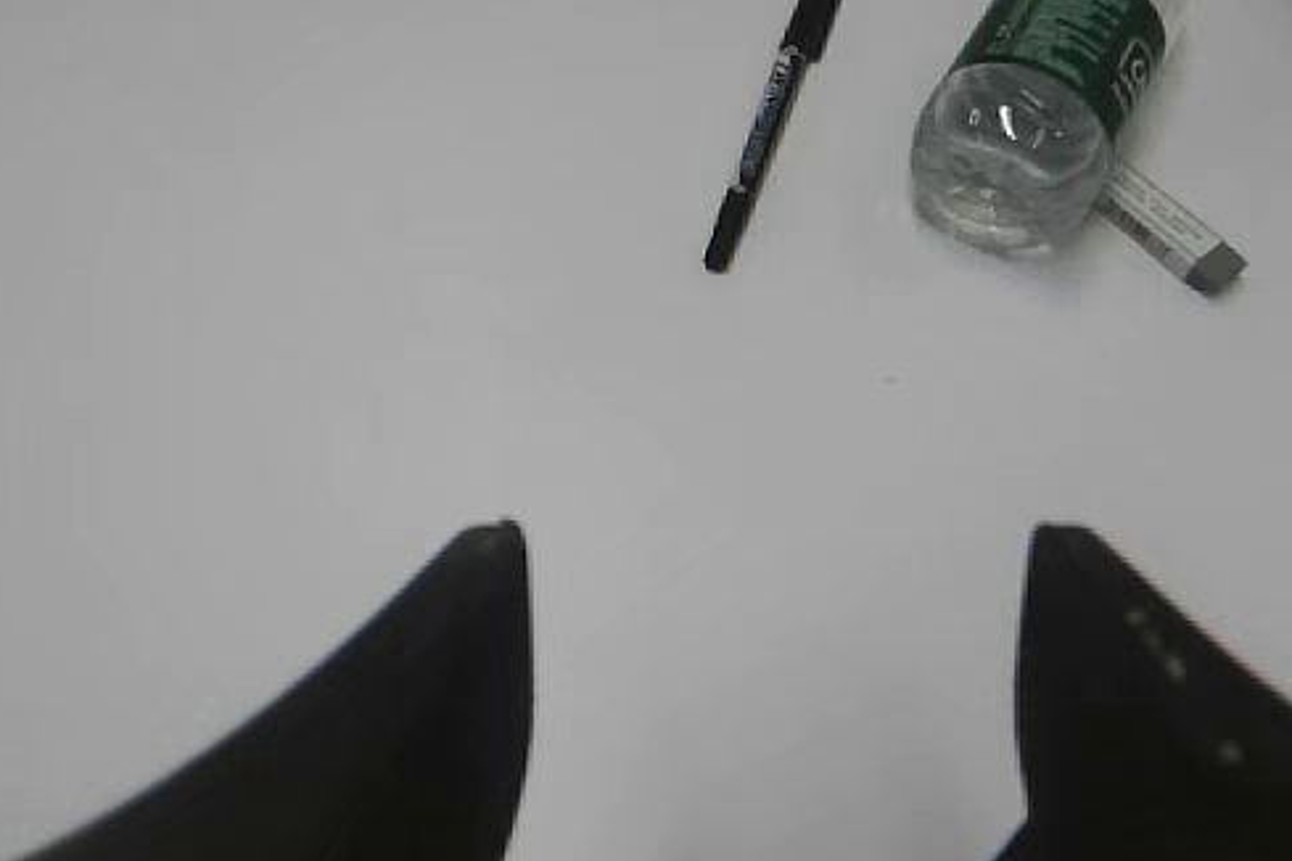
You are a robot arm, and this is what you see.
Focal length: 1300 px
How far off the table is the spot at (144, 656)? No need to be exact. 0 inches.
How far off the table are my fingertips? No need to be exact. 9 inches.
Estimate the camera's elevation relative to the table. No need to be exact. 14 inches.
